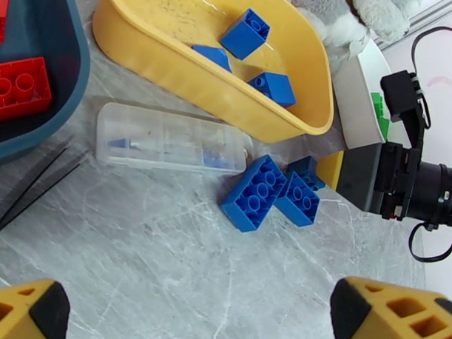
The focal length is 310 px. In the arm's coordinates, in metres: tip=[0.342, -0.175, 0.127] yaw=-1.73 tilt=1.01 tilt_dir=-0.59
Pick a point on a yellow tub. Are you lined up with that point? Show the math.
Yellow tub: pixel (157, 55)
Going straight down, the gripper lands at: (102, 280)
Gap right in the image: about 0.010 m
Gap up in the image: about 0.151 m
Image right, in the arm's axes = (cos(yaw), sin(yaw)) = (cos(-1.73), sin(-1.73)) = (-0.159, -0.987)
Image up, in the arm's axes = (-sin(yaw), cos(yaw)) = (0.987, -0.159)
Move = gap right * image right + gap up * image up = 0.010 * (-0.159, -0.987) + 0.151 * (0.987, -0.159) = (0.147, -0.034) m
Goal = tip + move = (0.342, -0.175) + (0.147, -0.034) = (0.489, -0.209) m
Length of the move = sqrt(0.147^2 + (-0.034)^2) = 0.151 m
Lined up (within 0.02 m)? 0.151 >= 0.02, so no
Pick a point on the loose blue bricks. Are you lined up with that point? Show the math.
Loose blue bricks: pixel (270, 192)
Going straight down, the gripper lands at: (102, 280)
Gap right in the image: about 0.139 m
Gap up in the image: about 0.078 m
Image right, in the arm's axes = (cos(yaw), sin(yaw)) = (cos(-1.73), sin(-1.73)) = (-0.159, -0.987)
Image up, in the arm's axes = (-sin(yaw), cos(yaw)) = (0.987, -0.159)
Move = gap right * image right + gap up * image up = 0.139 * (-0.159, -0.987) + 0.078 * (0.987, -0.159) = (0.055, -0.150) m
Goal = tip + move = (0.342, -0.175) + (0.055, -0.150) = (0.397, -0.325) m
Length of the move = sqrt(0.055^2 + (-0.150)^2) = 0.160 m
Lined up (within 0.02 m)? 0.160 >= 0.02, so no
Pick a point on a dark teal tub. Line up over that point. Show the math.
Dark teal tub: pixel (70, 44)
Going straight down, the gripper lands at: (102, 280)
Gap right in the image: about -0.051 m
Gap up in the image: about 0.124 m
Image right, in the arm's axes = (cos(yaw), sin(yaw)) = (cos(-1.73), sin(-1.73)) = (-0.159, -0.987)
Image up, in the arm's axes = (-sin(yaw), cos(yaw)) = (0.987, -0.159)
Move = gap right * image right + gap up * image up = -0.051 * (-0.159, -0.987) + 0.124 * (0.987, -0.159) = (0.130, 0.031) m
Goal = tip + move = (0.342, -0.175) + (0.130, 0.031) = (0.472, -0.144) m
Length of the move = sqrt(0.130^2 + 0.031^2) = 0.134 m
Lined up before the move (within 0.02 m)? 0.134 >= 0.02, so no
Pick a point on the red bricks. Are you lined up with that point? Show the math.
Red bricks: pixel (4, 89)
Going straight down, the gripper lands at: (102, 280)
Gap right in the image: about -0.086 m
Gap up in the image: about 0.107 m
Image right, in the arm's axes = (cos(yaw), sin(yaw)) = (cos(-1.73), sin(-1.73)) = (-0.159, -0.987)
Image up, in the arm's axes = (-sin(yaw), cos(yaw)) = (0.987, -0.159)
Move = gap right * image right + gap up * image up = -0.086 * (-0.159, -0.987) + 0.107 * (0.987, -0.159) = (0.119, 0.068) m
Goal = tip + move = (0.342, -0.175) + (0.119, 0.068) = (0.461, -0.107) m
Length of the move = sqrt(0.119^2 + 0.068^2) = 0.137 m
Lined up (within 0.02 m)? 0.137 >= 0.02, so no
